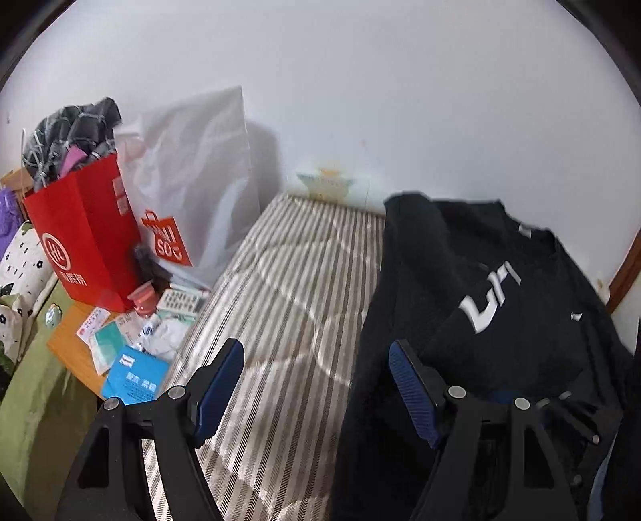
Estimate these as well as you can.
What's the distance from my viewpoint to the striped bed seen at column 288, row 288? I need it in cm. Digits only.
23.3

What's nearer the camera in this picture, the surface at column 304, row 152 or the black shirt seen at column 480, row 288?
black shirt seen at column 480, row 288

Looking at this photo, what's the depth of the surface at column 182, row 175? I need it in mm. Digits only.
274

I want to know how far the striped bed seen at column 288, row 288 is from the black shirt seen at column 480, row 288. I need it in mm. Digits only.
187

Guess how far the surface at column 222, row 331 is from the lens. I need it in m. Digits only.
0.188

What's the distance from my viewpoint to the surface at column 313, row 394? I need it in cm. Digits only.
16.3

